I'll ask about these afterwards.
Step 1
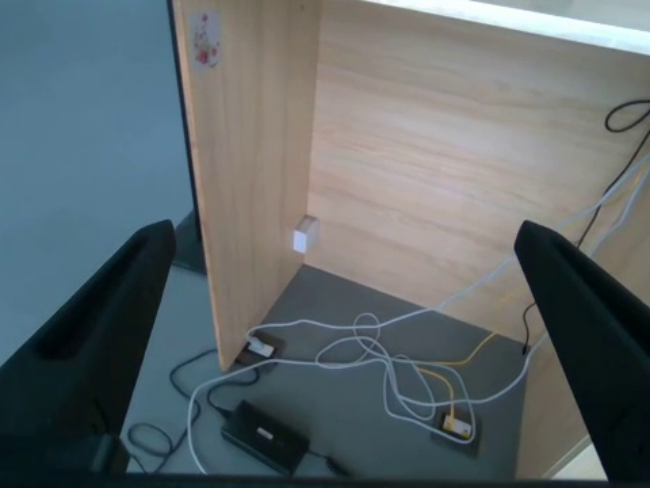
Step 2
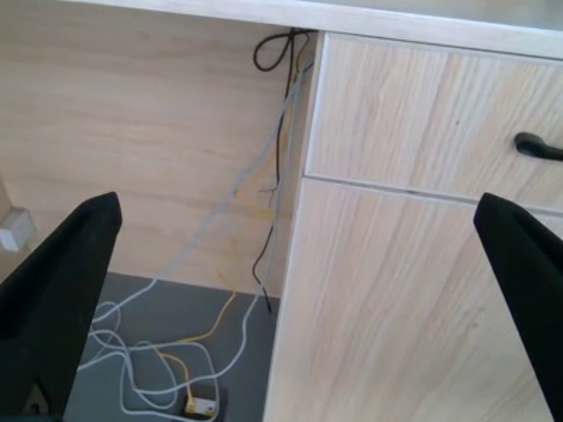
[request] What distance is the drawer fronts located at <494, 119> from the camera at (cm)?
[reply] 36.3
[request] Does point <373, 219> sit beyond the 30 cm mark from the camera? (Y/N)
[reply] Y.
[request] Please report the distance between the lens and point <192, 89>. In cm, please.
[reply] 92.3
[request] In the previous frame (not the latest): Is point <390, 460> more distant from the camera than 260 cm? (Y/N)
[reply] N.
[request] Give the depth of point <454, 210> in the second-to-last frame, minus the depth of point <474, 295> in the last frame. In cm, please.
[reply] 65.0
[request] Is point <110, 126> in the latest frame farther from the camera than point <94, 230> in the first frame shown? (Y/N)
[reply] N.
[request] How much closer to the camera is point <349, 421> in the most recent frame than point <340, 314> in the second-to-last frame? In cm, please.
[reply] 61.4
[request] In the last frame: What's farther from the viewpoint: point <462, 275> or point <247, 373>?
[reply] point <247, 373>
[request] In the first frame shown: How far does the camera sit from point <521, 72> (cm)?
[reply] 90.6
